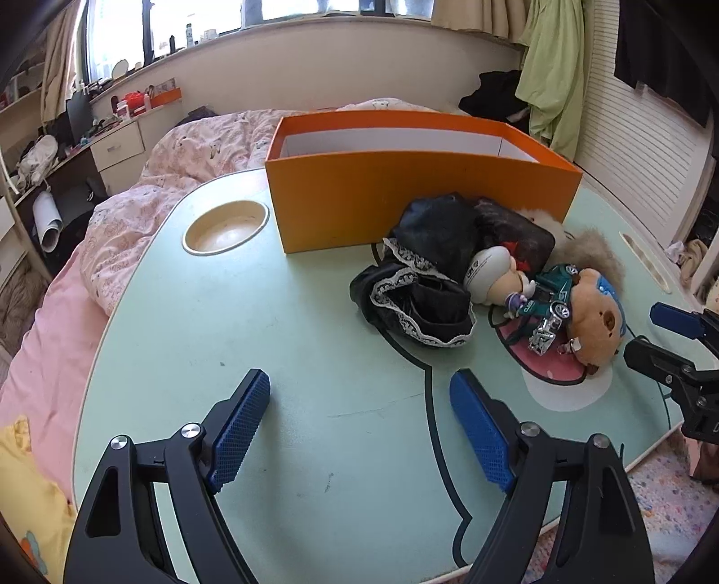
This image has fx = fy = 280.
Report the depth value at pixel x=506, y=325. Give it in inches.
Somewhere near 5.7 inches.
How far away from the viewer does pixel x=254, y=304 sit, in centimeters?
Pixel x=254, y=304 sits about 15.7 centimeters away.
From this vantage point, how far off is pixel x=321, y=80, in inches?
Roughly 37.4 inches from the viewpoint.
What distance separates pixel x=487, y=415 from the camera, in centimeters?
I'd say 8.1 centimeters.
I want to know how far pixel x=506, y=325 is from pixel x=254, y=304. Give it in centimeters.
It's about 15.1 centimeters.
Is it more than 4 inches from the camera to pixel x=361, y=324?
Yes
